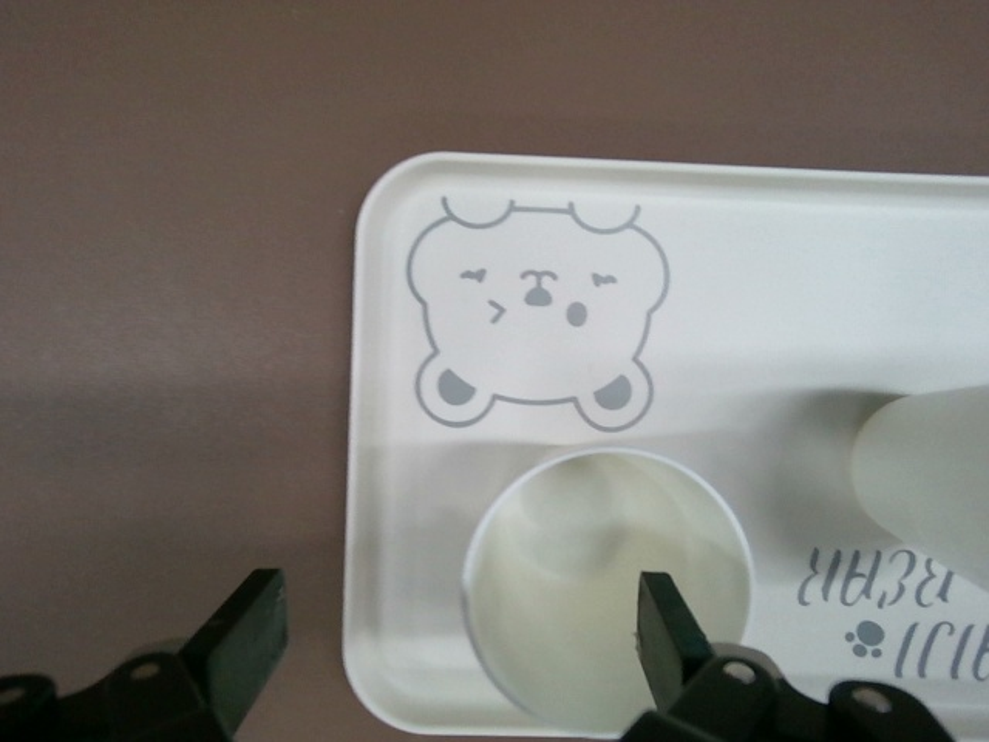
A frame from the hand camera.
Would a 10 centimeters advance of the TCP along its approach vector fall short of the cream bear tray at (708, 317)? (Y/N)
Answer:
N
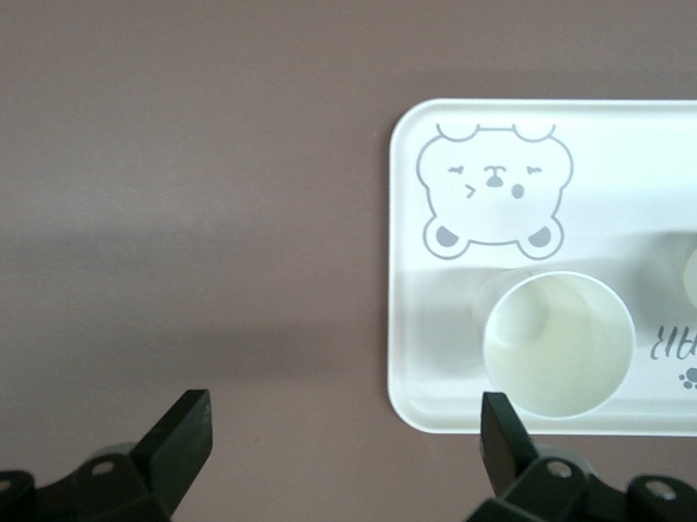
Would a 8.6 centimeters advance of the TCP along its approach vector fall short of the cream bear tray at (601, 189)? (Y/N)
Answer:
Y
